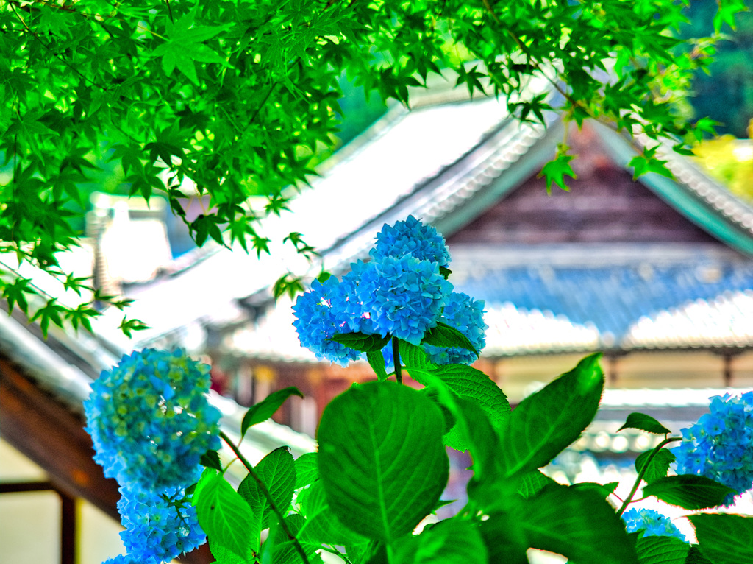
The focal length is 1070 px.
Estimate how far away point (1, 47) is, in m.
1.561
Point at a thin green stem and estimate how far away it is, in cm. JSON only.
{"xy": [644, 472], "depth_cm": 120.9}
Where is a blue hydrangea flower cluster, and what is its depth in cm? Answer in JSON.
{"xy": [390, 299], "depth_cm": 114.4}
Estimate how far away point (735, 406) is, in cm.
117.5
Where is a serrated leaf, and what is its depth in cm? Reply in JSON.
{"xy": [382, 459], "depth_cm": 102.2}
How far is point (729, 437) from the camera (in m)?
1.162
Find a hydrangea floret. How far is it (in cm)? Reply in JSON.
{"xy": [153, 419], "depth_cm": 100.1}
